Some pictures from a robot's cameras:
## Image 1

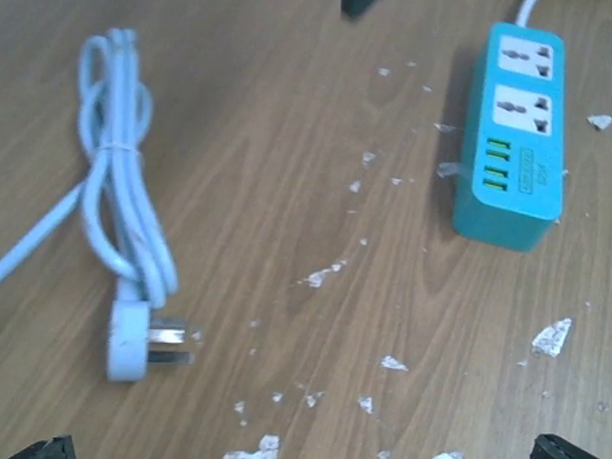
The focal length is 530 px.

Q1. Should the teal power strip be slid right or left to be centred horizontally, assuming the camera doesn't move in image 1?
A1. Left.

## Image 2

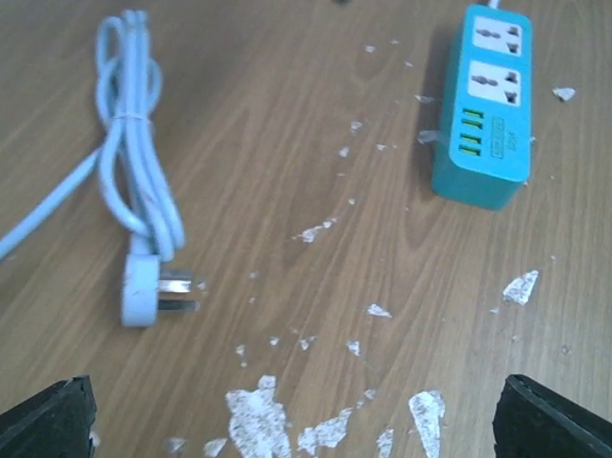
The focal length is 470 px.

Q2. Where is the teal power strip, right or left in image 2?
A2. Right.

